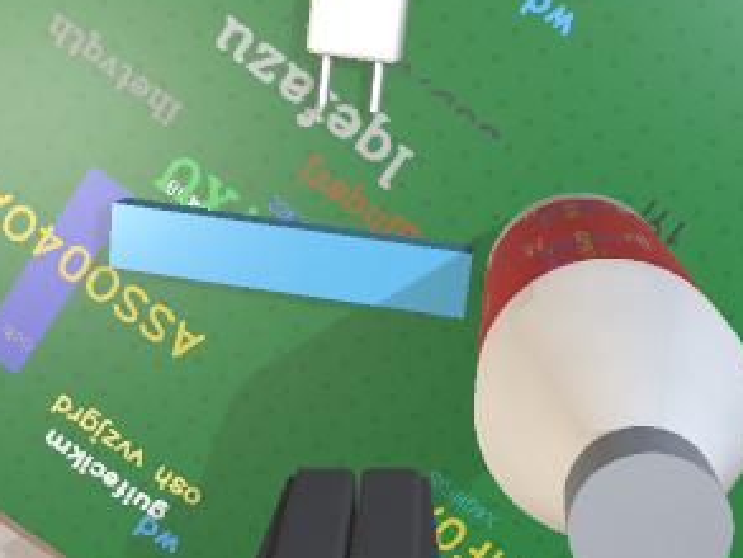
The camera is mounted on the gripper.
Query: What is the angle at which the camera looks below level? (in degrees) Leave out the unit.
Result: 75
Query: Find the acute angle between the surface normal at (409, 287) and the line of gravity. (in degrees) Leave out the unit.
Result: 0
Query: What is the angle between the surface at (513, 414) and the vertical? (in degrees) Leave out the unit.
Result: 29
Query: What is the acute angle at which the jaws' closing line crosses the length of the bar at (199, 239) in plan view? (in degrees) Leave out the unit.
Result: 7
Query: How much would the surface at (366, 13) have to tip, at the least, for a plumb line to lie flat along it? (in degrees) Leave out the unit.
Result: 90
